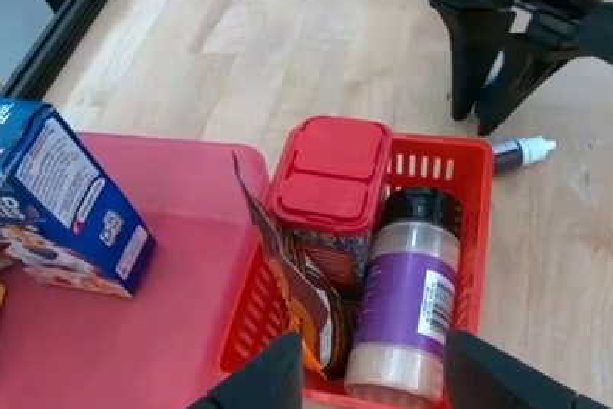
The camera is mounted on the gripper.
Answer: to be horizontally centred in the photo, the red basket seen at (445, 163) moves left.
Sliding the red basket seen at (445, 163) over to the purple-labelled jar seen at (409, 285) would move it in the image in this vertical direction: down.
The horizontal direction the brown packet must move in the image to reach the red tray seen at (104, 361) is left.
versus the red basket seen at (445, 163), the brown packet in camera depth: closer
